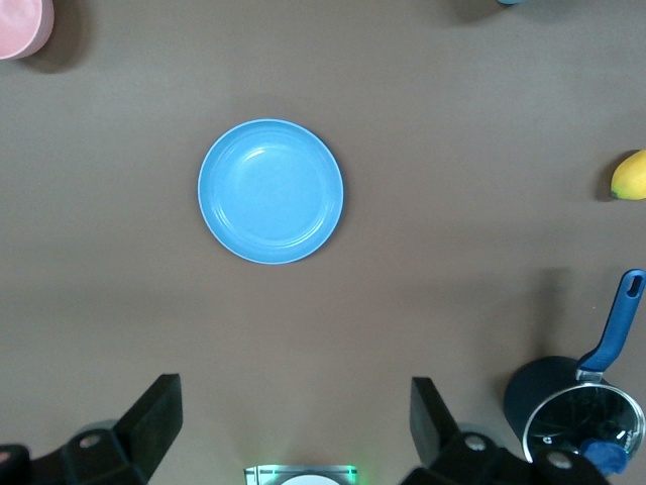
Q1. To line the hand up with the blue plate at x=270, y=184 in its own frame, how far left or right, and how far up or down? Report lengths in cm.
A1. left: 6.3 cm and up: 9.8 cm

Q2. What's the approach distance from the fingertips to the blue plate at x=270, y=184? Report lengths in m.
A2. approx. 0.399 m

